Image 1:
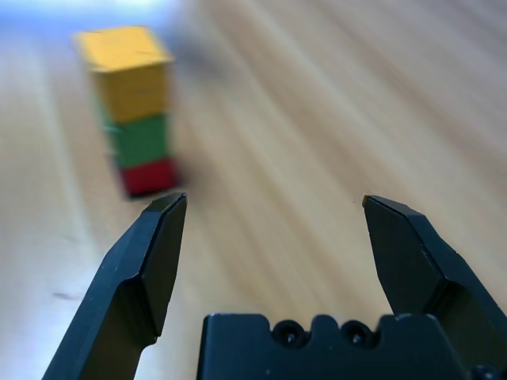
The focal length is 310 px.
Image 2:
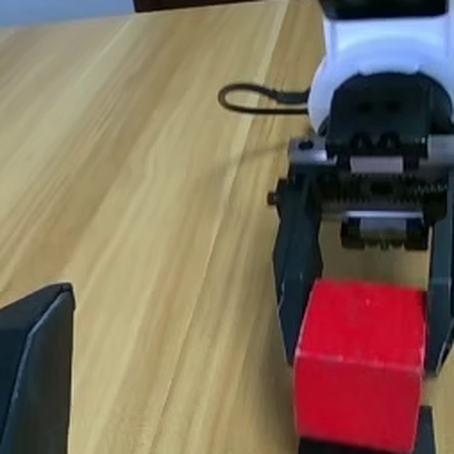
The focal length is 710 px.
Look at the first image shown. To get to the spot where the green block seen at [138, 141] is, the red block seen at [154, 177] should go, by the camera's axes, 0mm left, 23mm up and 34mm back.
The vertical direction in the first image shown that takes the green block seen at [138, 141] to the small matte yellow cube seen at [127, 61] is up.
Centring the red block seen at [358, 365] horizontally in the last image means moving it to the left.
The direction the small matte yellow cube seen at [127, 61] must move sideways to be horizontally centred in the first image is right.
